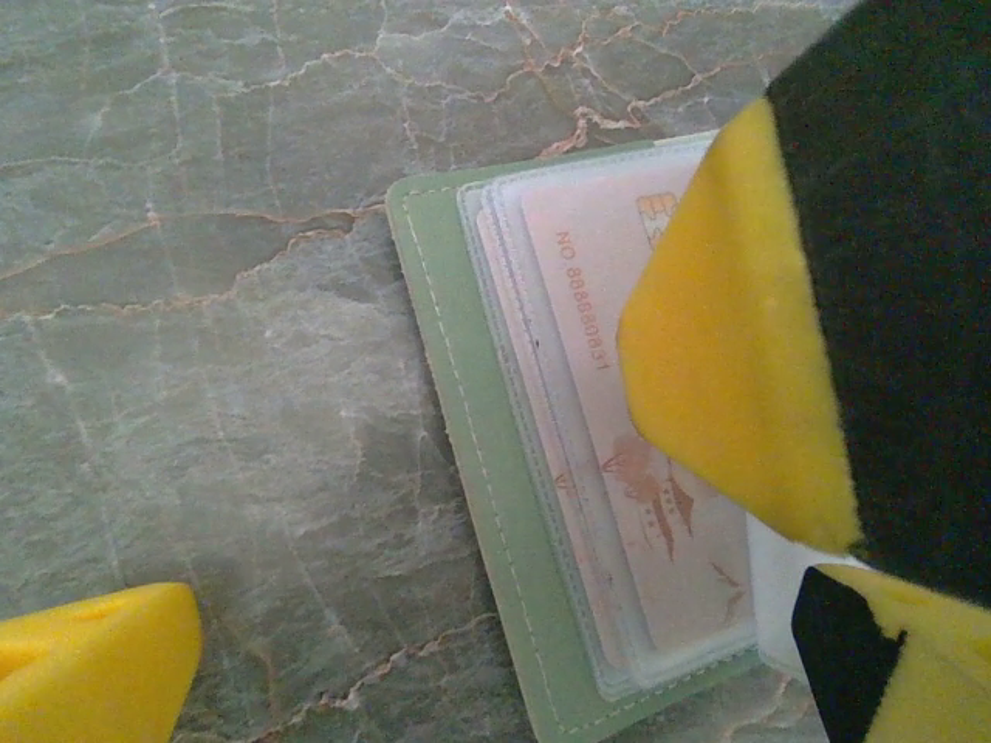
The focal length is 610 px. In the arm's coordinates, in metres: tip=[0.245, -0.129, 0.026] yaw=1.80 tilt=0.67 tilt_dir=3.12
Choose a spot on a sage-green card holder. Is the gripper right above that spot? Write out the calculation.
Sage-green card holder: pixel (576, 705)
Spot straight below the gripper: (484, 588)
Gap right in the picture ≈ 0.015 m
Gap up in the picture ≈ -0.019 m
Picture right, in the arm's axes = (cos(yaw), sin(yaw)) = (cos(1.80), sin(1.80)) = (-0.227, 0.974)
Picture up, in the arm's axes = (-sin(yaw), cos(yaw)) = (-0.974, -0.227)
Move = gap right × picture right + gap up × picture up = 0.015 × (-0.227, 0.974) + (-0.019) × (-0.974, -0.227) = (0.015, 0.019) m
Target = tip + move = (0.245, -0.129) + (0.015, 0.019) = (0.260, -0.110) m
Length of the move = √(0.015² + 0.019²) = 0.024 m
Lined up (within 0.02 m)? 0.024 ≥ 0.02, so no
